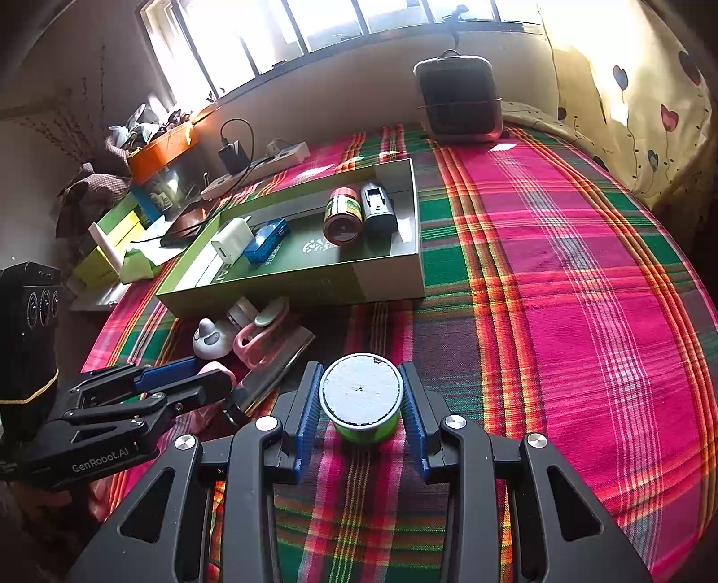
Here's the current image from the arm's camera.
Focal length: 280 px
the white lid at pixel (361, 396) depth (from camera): 106 mm
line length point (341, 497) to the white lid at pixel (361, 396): 54 mm
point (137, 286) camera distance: 366 mm
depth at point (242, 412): 141 mm
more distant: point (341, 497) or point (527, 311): point (527, 311)
